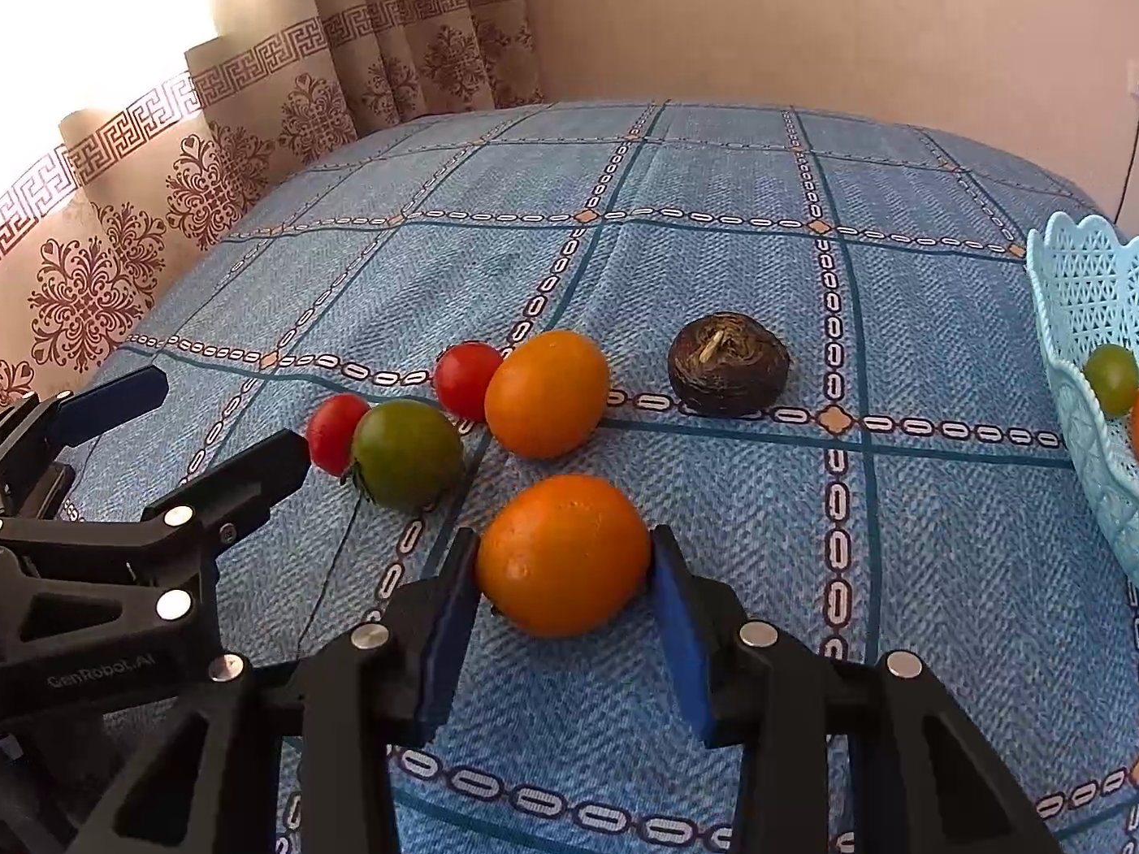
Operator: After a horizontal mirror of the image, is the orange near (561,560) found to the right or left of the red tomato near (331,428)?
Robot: left
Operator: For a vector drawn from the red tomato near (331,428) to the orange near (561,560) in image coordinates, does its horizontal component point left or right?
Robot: right
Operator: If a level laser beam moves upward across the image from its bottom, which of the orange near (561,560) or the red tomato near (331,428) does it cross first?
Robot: the orange
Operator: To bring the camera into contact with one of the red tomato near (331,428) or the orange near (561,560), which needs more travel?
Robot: the red tomato
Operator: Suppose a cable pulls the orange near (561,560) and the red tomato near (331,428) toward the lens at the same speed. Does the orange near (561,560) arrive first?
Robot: yes
